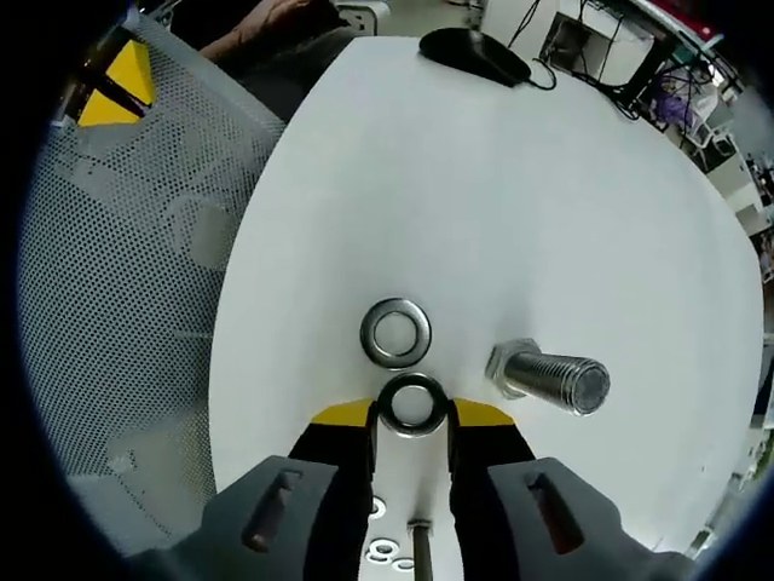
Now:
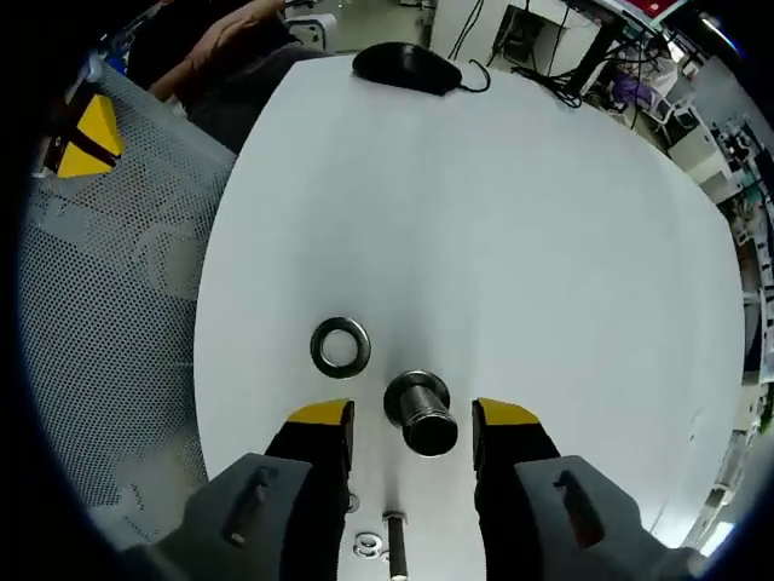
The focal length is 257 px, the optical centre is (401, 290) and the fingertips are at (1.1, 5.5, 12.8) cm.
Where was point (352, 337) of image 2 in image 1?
[410, 322]
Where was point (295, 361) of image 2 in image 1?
[334, 348]
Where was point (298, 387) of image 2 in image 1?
[333, 377]
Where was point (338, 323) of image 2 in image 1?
[394, 306]
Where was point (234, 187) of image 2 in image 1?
[279, 157]
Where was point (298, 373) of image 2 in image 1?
[335, 361]
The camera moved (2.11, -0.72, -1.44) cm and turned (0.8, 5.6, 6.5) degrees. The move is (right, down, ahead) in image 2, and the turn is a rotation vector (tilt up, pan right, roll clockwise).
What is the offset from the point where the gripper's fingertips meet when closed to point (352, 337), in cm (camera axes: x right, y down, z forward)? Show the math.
Match in image 1: (410, 322)
Lens distortion: small
With the camera's turn undone = (410, 322) rotated by (-0.8, -5.6, -6.5) degrees = (389, 326)
Parallax in x = 389 - 352 = 37 px
Pixels from centre = 389 - 401 = -12 px
Depth = (focal length * move right - pixels from centre * move ahead) / parallax = (257 * 2.11 - (-12) * (-1.44)) / 37 = (542.27 - 17.28) / 37 = 524.99 / 37 = 14.2 cm
Right of the camera = (x - centre x) * depth / focal length = (352 - 401) * 14.2 / 257 = -2.7 cm
Down from the camera = (y - centre y) * depth / focal length = (337 - 290) * 14.2 / 257 = 2.6 cm
Offset = (right, down, depth) - fingertips = (-2.7, 2.6, 14.2) - (1.1, 5.5, 12.8) = (-3.8, -2.9, 1.4) cm
Would closing now pinch that exact spot? no
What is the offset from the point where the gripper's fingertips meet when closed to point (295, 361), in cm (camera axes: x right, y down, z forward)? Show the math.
Match in image 1: (334, 348)
Lens distortion: too large to triangulate
Depth by eye ≈ 14.3 cm
Right of the camera ≈ -6.5 cm
Down from the camera ≈ 4.3 cm
Offset = (right, down, depth) - fingertips = (-6.5, 4.3, 14.3) - (1.1, 5.5, 12.8) = (-7.6, -1.2, 1.5) cm
Would closing now pinch that exact spot? no
